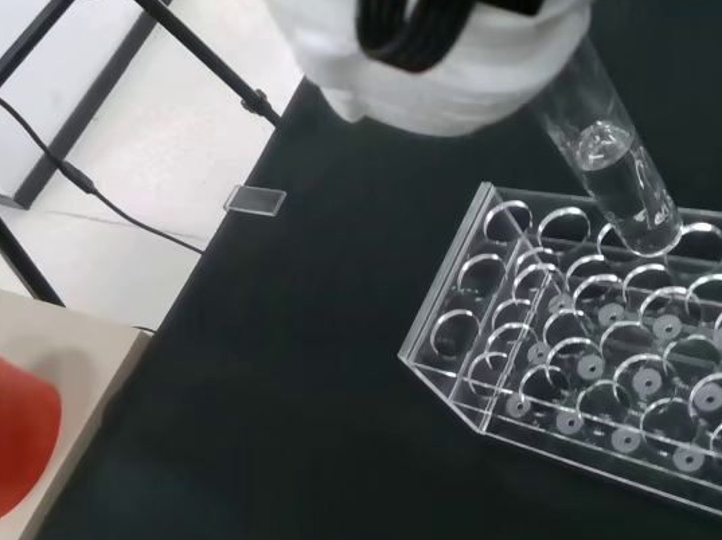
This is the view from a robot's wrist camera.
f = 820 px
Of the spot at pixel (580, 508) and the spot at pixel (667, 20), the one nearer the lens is the spot at pixel (580, 508).
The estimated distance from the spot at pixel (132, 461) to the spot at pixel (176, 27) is 0.68 m.
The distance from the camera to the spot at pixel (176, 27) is 0.99 m.
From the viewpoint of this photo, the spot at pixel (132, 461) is 0.45 m away.
